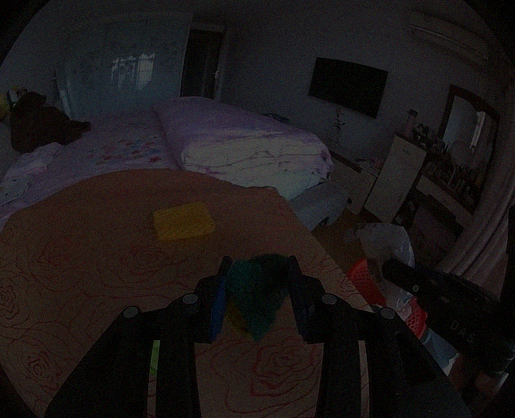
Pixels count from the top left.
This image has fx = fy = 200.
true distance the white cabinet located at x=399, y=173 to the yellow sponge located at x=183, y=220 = 1508mm
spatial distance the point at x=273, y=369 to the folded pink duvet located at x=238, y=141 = 734mm
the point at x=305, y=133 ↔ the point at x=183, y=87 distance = 3076mm
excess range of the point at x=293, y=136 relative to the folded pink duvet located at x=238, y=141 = 178mm
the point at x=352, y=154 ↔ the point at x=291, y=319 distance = 1890mm
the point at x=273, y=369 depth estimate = 141mm
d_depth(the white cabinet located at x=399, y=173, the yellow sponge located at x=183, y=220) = 929mm
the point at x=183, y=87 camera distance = 2872mm
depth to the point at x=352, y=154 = 1710mm
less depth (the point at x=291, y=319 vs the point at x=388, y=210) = the point at x=291, y=319
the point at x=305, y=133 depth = 1019mm
